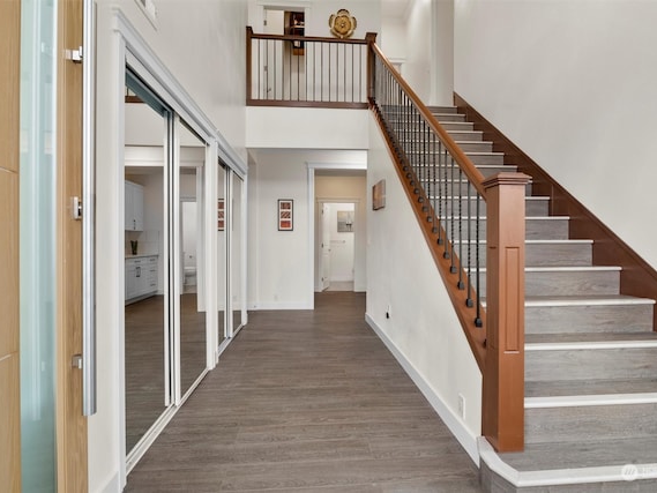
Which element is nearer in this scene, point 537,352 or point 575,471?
point 575,471

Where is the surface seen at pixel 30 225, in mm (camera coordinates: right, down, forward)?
(-1007, -70, 1216)

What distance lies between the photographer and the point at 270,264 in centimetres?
610

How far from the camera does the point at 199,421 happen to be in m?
2.36

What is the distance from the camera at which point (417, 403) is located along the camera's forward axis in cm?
256

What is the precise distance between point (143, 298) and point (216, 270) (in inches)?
41.0

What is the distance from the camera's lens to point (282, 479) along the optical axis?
5.89 feet

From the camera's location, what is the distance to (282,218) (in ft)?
20.0

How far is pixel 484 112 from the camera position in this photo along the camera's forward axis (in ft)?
13.5

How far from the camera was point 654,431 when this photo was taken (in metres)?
1.73

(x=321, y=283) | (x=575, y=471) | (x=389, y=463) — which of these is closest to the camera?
(x=575, y=471)

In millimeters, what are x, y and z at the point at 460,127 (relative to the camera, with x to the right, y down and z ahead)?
(1634, -1472, 4311)

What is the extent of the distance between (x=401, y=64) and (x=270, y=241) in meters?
5.36

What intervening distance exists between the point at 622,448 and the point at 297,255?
4.96 m

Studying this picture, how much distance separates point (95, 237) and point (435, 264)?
6.57ft

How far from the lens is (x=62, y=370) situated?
132cm

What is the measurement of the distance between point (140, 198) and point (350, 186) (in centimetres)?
648

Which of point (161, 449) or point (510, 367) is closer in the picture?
point (510, 367)

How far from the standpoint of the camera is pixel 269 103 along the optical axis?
487 cm

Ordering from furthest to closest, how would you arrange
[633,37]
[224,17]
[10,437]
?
[224,17], [633,37], [10,437]

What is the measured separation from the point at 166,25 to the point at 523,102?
3141mm

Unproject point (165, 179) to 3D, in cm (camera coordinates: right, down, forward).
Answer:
(-108, -45, 237)

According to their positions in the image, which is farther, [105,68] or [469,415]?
[469,415]
